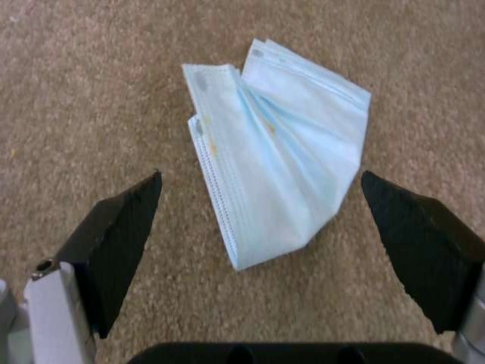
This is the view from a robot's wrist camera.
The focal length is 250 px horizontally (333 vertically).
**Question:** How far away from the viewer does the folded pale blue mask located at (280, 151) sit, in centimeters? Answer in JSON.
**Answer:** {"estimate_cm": 14.3}

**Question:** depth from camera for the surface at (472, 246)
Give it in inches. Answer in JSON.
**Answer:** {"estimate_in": 2.8}

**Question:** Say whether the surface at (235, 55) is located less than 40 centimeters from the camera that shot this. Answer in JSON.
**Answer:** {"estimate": true}

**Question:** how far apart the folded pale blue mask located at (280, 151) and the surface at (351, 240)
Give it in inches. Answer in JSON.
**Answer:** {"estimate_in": 2.3}

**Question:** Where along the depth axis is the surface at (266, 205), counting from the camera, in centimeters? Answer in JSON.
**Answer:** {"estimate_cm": 13.4}

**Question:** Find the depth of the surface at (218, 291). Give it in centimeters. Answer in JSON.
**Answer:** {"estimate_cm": 13.3}

